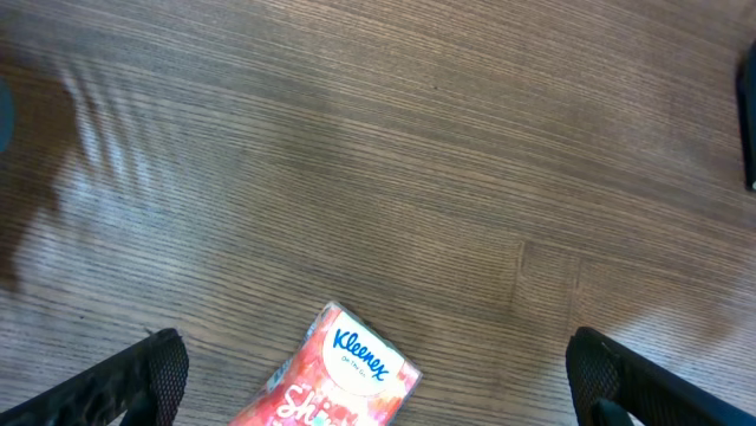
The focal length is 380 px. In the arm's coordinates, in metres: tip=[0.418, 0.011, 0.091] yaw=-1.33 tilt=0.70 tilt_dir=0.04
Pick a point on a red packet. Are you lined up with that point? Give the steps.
Red packet: pixel (345, 383)
Going straight down, the gripper lands at: (347, 329)
Error right in the picture ≈ 0.000 m
Error up in the picture ≈ -0.022 m
Picture right, in the arm's axes = (cos(yaw), sin(yaw)) = (cos(-1.33), sin(-1.33)) = (0.238, -0.971)
Picture up, in the arm's axes = (-sin(yaw), cos(yaw)) = (0.971, 0.238)
Move = error right × picture right + error up × picture up = 0.000 × (0.238, -0.971) + (-0.022) × (0.971, 0.238) = (-0.021, -0.005) m
Target = tip + move = (0.418, 0.011) + (-0.021, -0.005) = (0.397, 0.006) m
Distance to move = √((-0.021)² + (-0.005)²) = 0.022 m
Lined up (within 0.02 m)? 0.022 ≥ 0.02, so no
